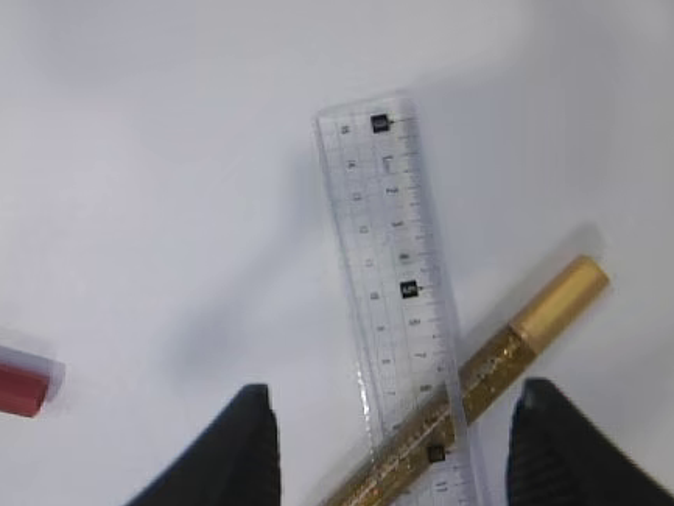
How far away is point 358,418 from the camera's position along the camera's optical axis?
0.239m

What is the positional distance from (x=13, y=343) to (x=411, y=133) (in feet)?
0.429

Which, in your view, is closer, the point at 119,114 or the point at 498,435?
the point at 119,114

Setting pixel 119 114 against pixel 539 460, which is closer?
pixel 539 460

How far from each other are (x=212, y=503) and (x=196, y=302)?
0.150 metres

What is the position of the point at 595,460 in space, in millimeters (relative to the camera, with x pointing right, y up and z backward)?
(31, -25, -89)

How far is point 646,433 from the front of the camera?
248 mm

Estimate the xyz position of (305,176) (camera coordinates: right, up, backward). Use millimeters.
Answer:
(-9, 23, -228)

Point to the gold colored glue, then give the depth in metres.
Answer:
(551,304), 0.229 metres

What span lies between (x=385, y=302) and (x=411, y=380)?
26mm

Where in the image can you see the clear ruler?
[403,333]

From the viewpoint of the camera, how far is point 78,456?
237 mm

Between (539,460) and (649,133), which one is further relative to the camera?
(649,133)

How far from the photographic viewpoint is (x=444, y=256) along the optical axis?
234 mm

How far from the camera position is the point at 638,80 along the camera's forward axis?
0.230 m

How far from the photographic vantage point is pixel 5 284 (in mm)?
228

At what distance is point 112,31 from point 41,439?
120 mm

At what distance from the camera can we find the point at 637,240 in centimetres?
23.7

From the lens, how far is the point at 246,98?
22.3 centimetres
